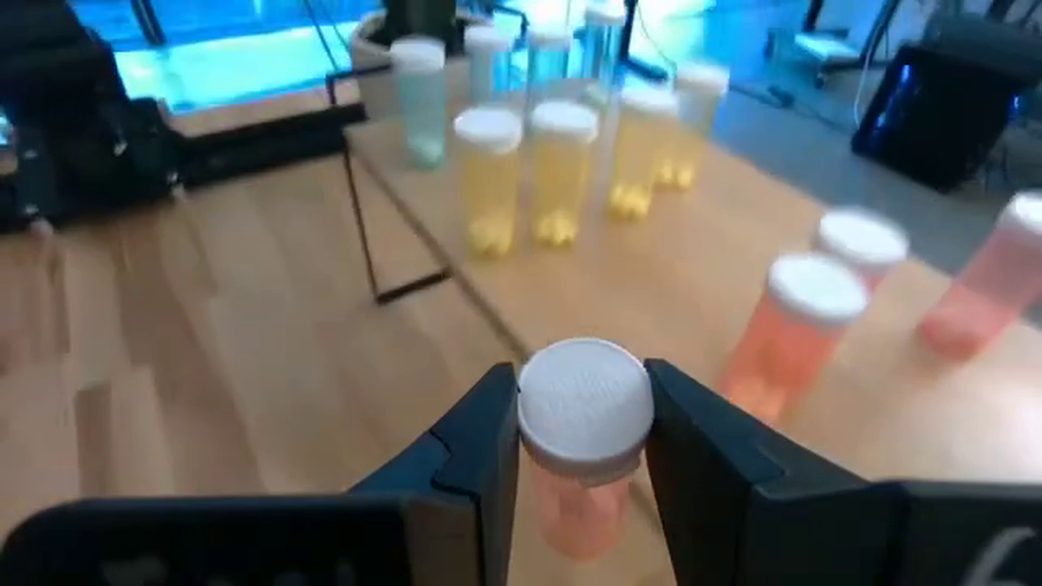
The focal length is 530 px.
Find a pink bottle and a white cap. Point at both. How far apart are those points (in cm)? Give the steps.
Pink bottle: at (816, 295), depth: about 14.3 cm
White cap: at (583, 383), depth: about 9.5 cm
Difference in the image plane: about 7.0 cm
Depth difference = 14.3 - 9.5 = 4.8 cm
Total distance = sqrt(difference in the image plane^2 + depth difference^2) = sqrt(7.0^2 + 4.8^2) = 8.5 cm
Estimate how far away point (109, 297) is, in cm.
40.6
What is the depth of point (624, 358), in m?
0.098
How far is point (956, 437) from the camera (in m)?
0.185
